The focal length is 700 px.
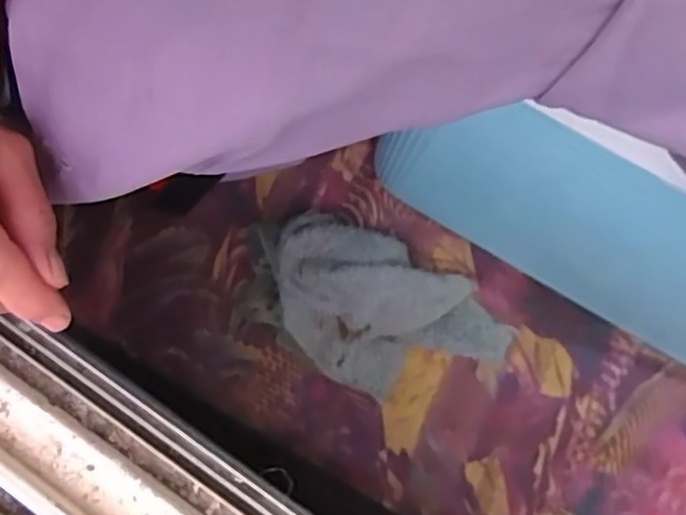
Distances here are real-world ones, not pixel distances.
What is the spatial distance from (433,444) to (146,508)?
1.165ft

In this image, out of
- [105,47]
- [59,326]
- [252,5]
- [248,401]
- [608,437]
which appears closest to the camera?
[252,5]

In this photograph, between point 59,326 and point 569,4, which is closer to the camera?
point 569,4

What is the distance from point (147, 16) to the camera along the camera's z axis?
21.6 cm

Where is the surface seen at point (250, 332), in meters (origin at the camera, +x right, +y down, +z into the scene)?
(-0.085, 0.066, 0.628)

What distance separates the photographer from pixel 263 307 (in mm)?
610

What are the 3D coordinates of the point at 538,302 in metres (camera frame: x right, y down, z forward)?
(0.176, 0.039, 0.693)

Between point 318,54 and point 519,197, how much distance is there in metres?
0.463

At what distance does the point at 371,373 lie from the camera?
634 millimetres

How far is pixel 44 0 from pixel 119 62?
37 mm

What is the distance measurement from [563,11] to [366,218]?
470mm

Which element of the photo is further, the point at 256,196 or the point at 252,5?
the point at 256,196

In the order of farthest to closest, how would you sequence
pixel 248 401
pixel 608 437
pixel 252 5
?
1. pixel 608 437
2. pixel 248 401
3. pixel 252 5

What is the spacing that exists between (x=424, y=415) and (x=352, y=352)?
8.1cm

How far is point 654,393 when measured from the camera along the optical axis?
2.267 ft

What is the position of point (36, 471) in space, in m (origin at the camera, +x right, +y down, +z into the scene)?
(-0.144, 0.101, 0.318)

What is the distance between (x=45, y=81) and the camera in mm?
259

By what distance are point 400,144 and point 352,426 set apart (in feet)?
0.825

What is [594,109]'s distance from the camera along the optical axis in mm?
255

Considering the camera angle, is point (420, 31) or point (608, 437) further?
point (608, 437)

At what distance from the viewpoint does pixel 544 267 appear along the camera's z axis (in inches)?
25.80

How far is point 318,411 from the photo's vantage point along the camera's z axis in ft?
2.033

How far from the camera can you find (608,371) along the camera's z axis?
0.681 m
